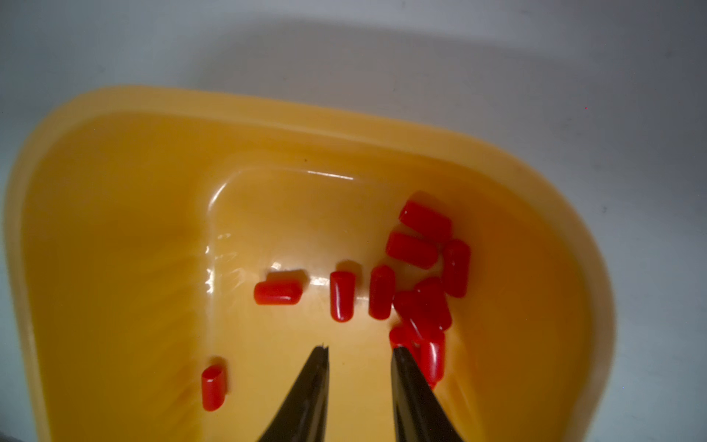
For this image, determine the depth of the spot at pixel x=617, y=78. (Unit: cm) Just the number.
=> 10
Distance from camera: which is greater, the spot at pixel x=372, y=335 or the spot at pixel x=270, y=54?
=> spot at pixel x=372, y=335
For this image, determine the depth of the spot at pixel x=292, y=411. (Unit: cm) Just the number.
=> 7
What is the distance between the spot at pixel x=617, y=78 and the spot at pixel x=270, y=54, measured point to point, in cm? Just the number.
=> 14
